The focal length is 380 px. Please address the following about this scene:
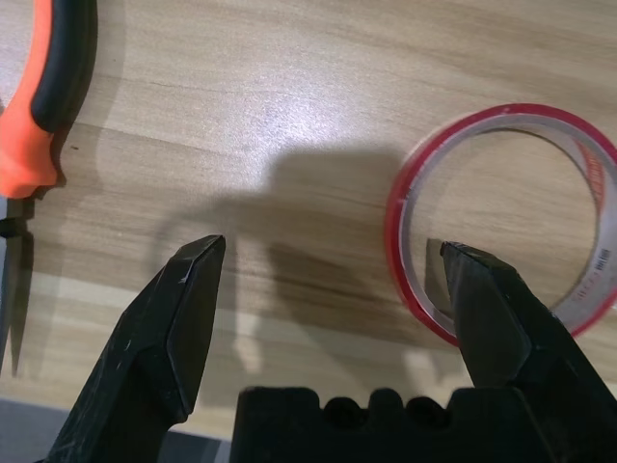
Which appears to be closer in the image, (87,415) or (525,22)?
(87,415)

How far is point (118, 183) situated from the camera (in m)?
0.145

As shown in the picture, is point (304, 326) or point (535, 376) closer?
point (535, 376)

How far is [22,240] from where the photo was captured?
0.482 feet

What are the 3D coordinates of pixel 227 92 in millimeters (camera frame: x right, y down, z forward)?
(-28, -52, 141)

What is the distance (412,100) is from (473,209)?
0.048 metres

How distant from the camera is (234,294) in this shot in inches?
5.88

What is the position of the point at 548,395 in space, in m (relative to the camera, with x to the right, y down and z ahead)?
(0.050, 0.033, 0.077)

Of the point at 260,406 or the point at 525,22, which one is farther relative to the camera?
the point at 525,22

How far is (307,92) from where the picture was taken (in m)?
0.141

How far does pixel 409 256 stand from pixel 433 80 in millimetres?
66

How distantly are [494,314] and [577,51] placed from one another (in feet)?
0.371

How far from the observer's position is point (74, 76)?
0.435 ft

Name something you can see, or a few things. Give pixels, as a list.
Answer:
- thin red tape ring [501, 217]

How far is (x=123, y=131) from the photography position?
143mm

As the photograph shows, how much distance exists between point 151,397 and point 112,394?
0.047ft

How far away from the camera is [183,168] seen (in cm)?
14.4

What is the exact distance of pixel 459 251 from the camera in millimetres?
118
